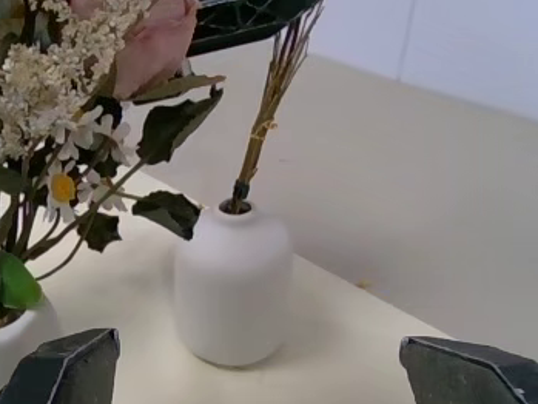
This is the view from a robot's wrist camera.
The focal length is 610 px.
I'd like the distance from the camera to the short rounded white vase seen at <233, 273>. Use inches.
13.3 inches.

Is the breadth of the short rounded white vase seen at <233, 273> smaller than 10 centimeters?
Yep.

